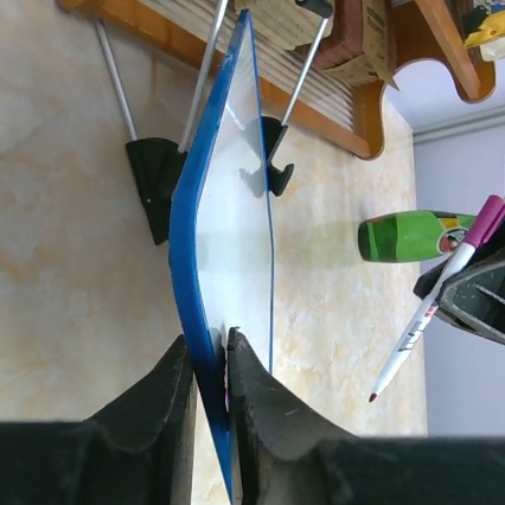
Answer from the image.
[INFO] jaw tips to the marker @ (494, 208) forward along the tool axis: 16.7 cm.
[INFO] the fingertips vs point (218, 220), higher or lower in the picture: Lower.
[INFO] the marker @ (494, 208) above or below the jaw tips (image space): Above.
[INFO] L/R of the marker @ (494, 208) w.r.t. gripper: Right.
